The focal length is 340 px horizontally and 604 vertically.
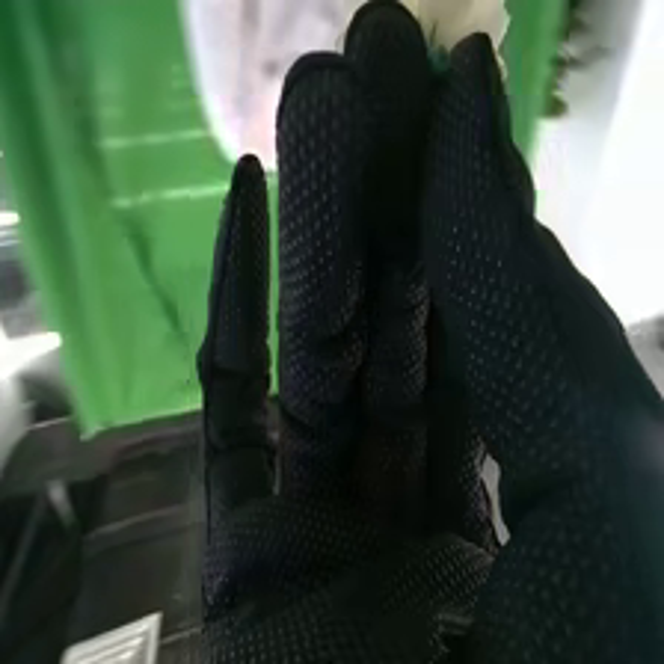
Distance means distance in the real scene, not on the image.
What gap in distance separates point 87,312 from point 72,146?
0.929ft

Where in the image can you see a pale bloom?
(457, 19)

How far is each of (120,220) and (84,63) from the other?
0.812 ft

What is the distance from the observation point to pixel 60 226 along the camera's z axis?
950 mm

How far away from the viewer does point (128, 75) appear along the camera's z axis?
91.8 cm

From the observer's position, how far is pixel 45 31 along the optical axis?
0.840 meters

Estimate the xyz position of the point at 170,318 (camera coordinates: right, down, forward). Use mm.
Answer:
(-565, -21, 1145)

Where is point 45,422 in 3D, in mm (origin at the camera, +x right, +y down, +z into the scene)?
(-1675, 303, 1923)

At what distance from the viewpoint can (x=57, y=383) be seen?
6.235ft

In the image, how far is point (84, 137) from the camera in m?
0.921

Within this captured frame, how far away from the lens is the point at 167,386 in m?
1.189

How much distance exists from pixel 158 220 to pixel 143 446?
3.515ft

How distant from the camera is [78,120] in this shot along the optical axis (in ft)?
2.972

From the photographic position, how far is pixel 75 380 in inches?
41.50

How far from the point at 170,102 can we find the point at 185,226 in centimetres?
21.8
